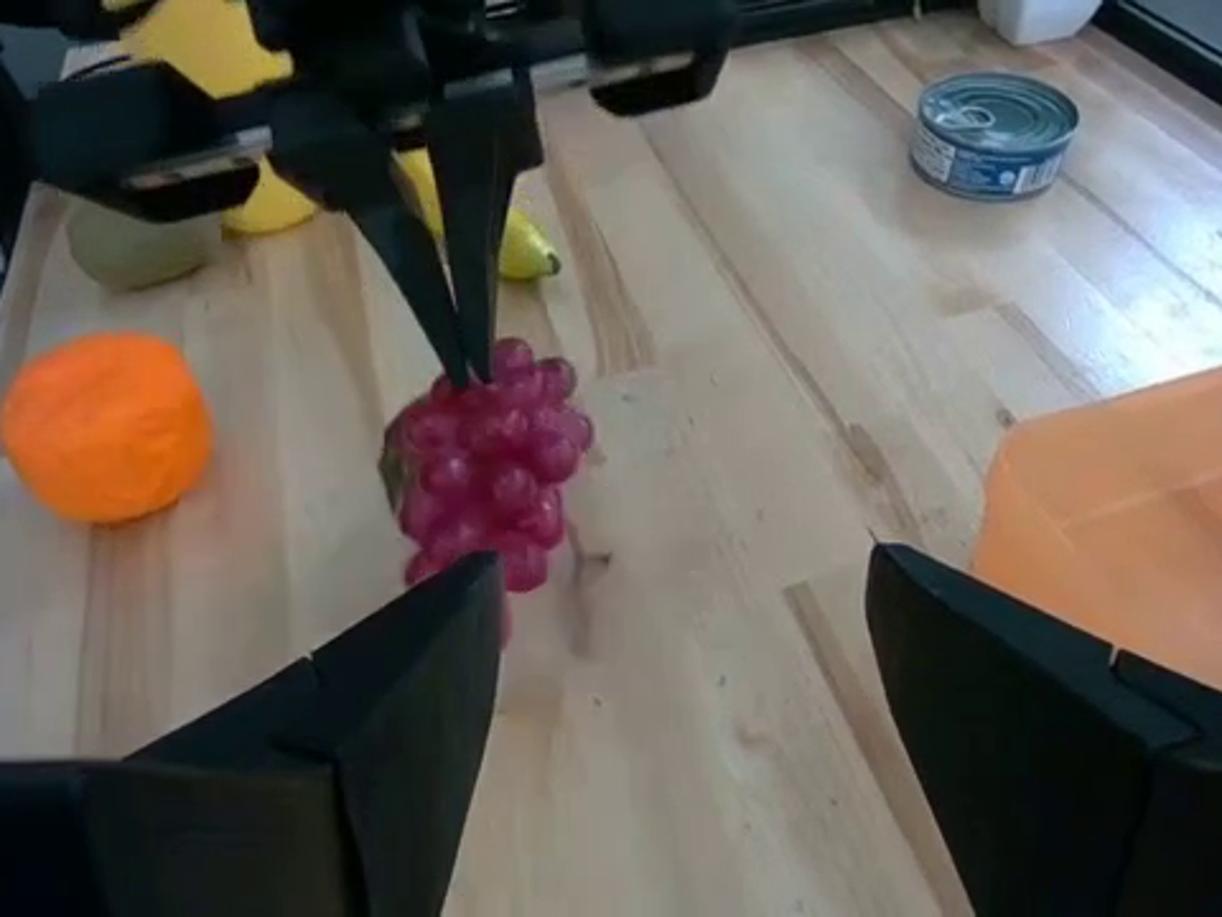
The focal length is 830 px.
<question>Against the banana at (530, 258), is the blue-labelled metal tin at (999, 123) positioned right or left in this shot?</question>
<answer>right</answer>
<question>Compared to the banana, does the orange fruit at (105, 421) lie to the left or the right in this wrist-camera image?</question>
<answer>left</answer>
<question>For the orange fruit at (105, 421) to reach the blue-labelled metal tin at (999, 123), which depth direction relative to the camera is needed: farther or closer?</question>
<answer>farther</answer>
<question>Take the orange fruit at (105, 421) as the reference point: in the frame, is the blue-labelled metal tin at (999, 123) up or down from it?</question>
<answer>up</answer>
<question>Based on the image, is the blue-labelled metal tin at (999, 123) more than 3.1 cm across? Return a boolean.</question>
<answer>true</answer>
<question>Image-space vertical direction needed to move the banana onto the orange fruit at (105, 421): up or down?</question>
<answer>down</answer>
